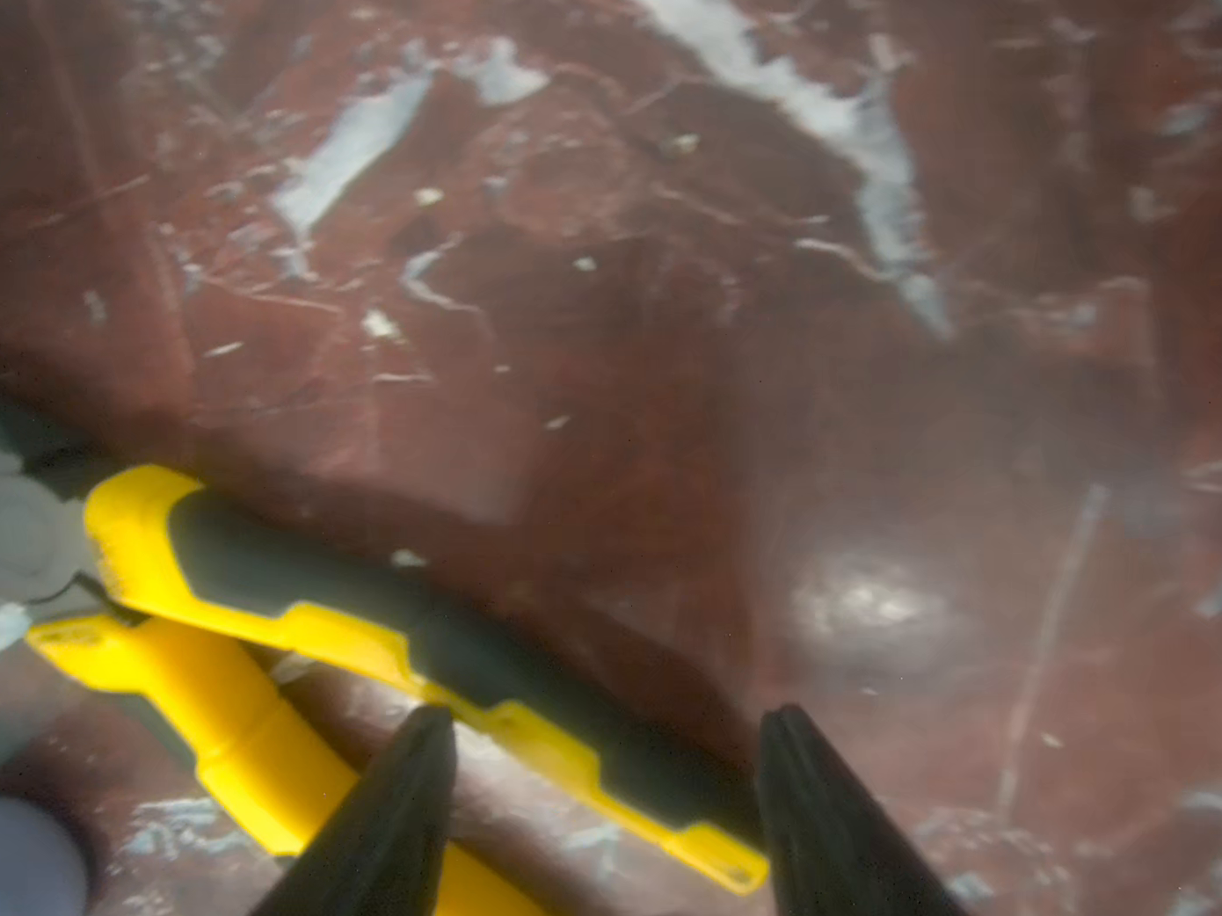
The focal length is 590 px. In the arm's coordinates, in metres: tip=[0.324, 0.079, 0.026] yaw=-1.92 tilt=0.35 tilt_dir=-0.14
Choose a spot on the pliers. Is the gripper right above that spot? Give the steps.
Pliers: pixel (146, 575)
Going straight down, the gripper lands at: (606, 735)
Error right in the picture ≈ -0.074 m
Error up in the picture ≈ 0.023 m
Picture right, in the arm's axes = (cos(yaw), sin(yaw)) = (cos(-1.92), sin(-1.92)) = (-0.342, -0.940)
Picture up, in the arm's axes = (-sin(yaw), cos(yaw)) = (0.940, -0.342)
Move = error right · picture right + error up · picture up = -0.074 · (-0.342, -0.940) + 0.023 · (0.940, -0.342) = (0.047, 0.062) m
New position = tip + move = (0.324, 0.079) + (0.047, 0.062) = (0.371, 0.141) m
Length of the move = √(0.047² + 0.062²) = 0.078 m
Lined up (within 0.02 m)? 0.078 ≥ 0.02, so no
